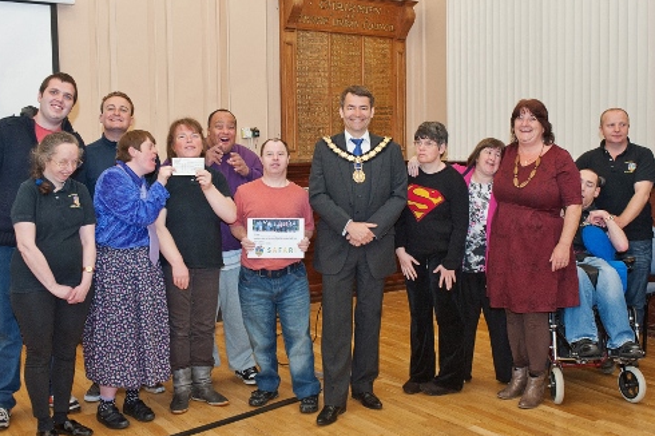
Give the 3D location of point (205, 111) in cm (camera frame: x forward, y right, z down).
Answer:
(750, -116, -101)

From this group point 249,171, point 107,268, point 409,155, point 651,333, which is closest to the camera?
point 107,268

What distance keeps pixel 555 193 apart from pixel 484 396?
1.13 m

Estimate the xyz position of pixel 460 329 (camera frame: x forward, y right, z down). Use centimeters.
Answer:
(403, 68, 57)

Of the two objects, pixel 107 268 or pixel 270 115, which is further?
pixel 270 115

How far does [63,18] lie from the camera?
6721 millimetres

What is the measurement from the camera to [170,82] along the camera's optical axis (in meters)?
7.29

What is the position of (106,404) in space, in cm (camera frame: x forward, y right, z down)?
(375, -104, 88)

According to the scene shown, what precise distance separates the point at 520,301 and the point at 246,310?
1332 millimetres

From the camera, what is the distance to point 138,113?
7.16 metres

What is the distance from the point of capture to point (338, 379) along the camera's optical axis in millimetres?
3745

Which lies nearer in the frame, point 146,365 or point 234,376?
point 146,365

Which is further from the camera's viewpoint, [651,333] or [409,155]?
[409,155]

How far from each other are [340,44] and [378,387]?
4.83 m

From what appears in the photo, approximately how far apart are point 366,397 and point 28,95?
4219mm

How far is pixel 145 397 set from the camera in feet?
13.8

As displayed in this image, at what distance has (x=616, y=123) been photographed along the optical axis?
442cm

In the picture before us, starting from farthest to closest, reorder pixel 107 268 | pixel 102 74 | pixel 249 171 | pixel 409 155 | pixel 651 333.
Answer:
pixel 409 155 > pixel 102 74 > pixel 651 333 > pixel 249 171 > pixel 107 268

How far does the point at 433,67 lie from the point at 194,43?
8.95ft

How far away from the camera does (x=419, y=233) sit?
3.94 m

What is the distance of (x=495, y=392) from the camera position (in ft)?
13.6

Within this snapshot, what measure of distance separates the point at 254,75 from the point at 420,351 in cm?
422

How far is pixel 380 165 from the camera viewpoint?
3.73m
